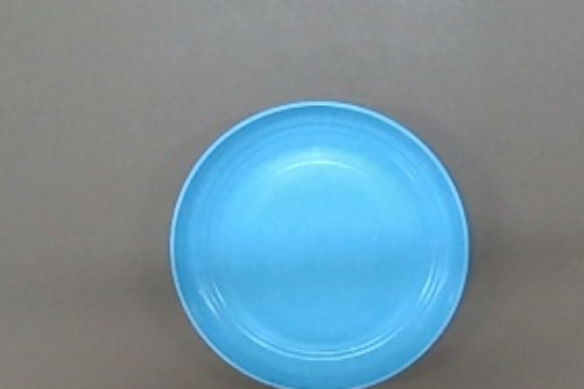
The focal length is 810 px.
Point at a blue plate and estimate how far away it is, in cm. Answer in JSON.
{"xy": [319, 236], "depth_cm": 54.6}
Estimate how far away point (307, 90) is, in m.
0.530
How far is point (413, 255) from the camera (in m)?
0.543
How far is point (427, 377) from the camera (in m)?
0.571
